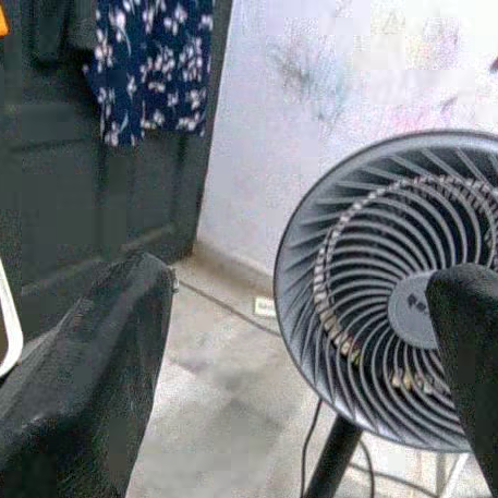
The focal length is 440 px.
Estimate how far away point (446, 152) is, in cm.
32.6
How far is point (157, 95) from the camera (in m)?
1.108
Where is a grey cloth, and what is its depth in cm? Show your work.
Location: (63, 22)
Opposite edges: (34, 31), (95, 31)
Size in pixels = 95 − 34 = 61 px
Physical size ≈ 11.2 cm
Depth = focal length × physical size / size in pixels = 440 × 11.2 / 61 = 80.8 cm
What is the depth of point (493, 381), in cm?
7.4
